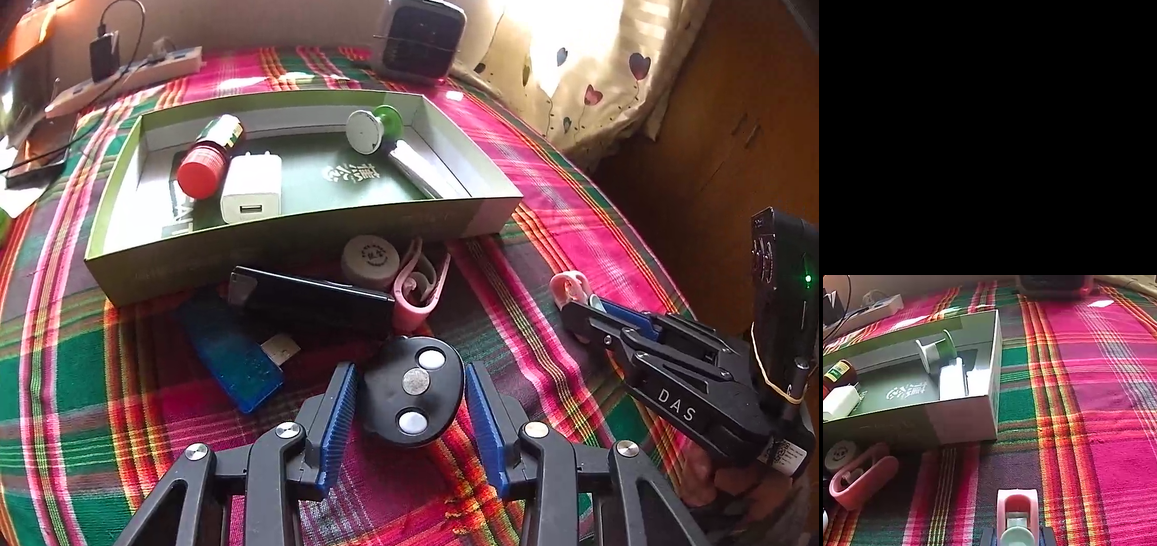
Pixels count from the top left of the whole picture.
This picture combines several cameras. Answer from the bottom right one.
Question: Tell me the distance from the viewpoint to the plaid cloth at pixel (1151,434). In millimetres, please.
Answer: 156

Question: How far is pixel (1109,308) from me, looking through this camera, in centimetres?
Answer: 34.3

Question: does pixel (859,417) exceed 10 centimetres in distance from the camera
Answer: Yes

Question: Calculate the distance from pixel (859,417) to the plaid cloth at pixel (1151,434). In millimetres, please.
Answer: 188

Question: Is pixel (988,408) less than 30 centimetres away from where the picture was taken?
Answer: Yes

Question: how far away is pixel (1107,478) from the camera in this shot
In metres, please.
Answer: 0.138

